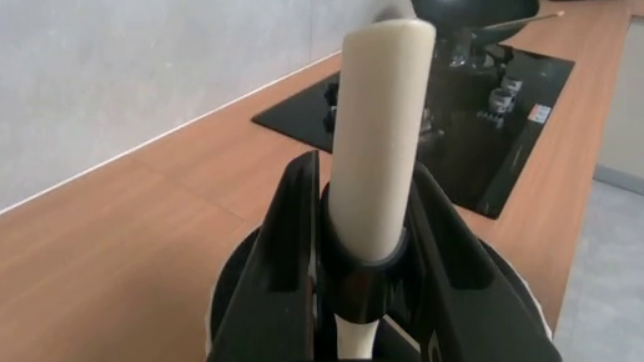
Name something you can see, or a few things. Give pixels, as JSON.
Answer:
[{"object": "cream handle", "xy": [373, 145]}]

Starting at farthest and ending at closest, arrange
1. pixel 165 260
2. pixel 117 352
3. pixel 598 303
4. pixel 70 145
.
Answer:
1. pixel 598 303
2. pixel 70 145
3. pixel 165 260
4. pixel 117 352

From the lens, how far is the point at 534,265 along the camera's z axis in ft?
1.53

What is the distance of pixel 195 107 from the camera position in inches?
27.90

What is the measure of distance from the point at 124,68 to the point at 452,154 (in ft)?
1.64

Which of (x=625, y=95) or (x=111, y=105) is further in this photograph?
(x=625, y=95)

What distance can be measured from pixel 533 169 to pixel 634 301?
3.926 ft

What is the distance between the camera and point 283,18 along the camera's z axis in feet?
2.52

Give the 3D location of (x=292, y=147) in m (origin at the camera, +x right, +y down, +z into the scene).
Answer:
(-0.046, -0.054, 0.656)

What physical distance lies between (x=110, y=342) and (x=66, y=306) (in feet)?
0.22

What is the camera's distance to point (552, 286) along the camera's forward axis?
0.44 m

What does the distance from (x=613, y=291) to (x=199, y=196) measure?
151.9cm

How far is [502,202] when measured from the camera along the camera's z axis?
1.798 feet

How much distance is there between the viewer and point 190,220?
1.640 ft

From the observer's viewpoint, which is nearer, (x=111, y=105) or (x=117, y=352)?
(x=117, y=352)

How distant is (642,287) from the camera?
1.42m

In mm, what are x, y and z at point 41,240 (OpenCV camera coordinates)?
(-318, 67, 458)

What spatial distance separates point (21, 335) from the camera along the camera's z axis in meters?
0.36
